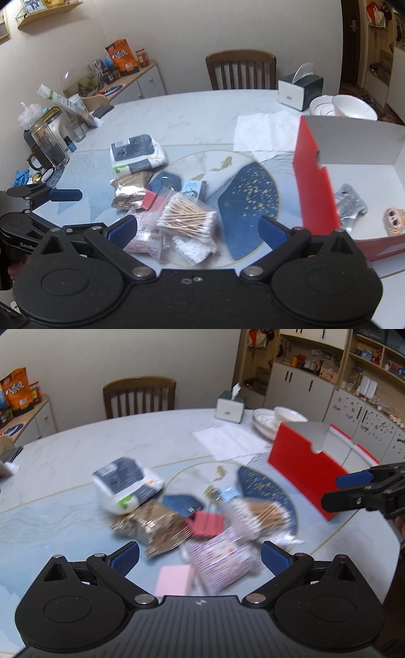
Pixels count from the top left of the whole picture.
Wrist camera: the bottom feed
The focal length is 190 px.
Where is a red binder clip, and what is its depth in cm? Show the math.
Location: (206, 522)
Edge pixels: (202, 536), (206, 511)
Apparent size = sqrt((206 - 202)^2 + (536 - 511)^2) = 25 px
Real size ≈ 3.4 cm
Depth = focal length * real size / apparent size = 190 * 3.4 / 25 = 25.8 cm
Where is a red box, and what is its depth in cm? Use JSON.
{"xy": [303, 471], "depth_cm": 34.6}
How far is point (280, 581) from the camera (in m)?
0.07
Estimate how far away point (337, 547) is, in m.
0.28
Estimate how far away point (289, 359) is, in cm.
192.8
